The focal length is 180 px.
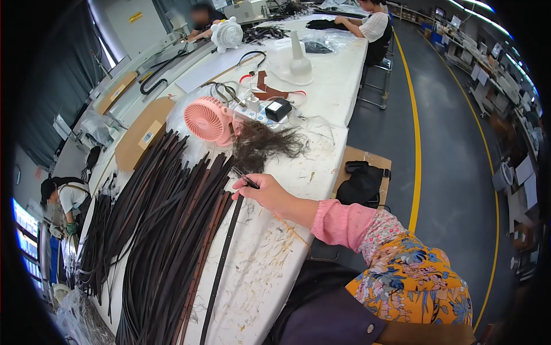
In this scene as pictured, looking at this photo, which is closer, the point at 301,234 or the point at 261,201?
the point at 261,201

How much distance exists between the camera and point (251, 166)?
49.0cm

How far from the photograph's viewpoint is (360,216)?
32.6 cm

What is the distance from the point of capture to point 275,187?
0.35 meters

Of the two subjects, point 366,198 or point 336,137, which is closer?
point 336,137

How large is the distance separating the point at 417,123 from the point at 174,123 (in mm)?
2135

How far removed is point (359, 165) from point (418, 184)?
0.86 meters

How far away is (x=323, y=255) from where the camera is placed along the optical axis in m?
1.07

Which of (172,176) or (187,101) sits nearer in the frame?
(172,176)

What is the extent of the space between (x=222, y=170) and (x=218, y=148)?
0.353 ft

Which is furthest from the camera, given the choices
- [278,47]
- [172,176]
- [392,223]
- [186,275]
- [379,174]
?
[379,174]

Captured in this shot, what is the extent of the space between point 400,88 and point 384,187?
199.5 cm

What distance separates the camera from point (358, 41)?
0.89 meters

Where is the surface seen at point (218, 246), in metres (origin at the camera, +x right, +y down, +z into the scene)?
(-0.169, 0.174, 0.410)

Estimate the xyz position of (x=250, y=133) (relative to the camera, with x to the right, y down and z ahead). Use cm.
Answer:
(-10.9, -14.8, 55.2)

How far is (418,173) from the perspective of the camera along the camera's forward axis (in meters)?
1.18

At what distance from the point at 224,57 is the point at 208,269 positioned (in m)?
1.32

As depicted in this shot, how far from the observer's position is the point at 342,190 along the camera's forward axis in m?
0.66

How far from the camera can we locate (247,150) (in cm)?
51.9

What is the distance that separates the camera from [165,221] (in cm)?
43.4

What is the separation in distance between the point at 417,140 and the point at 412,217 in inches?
32.69

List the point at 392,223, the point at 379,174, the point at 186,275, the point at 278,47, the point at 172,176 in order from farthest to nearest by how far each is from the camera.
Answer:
the point at 379,174 → the point at 278,47 → the point at 172,176 → the point at 186,275 → the point at 392,223

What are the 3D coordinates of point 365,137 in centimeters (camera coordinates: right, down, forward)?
(71.8, -36.8, 140.1)
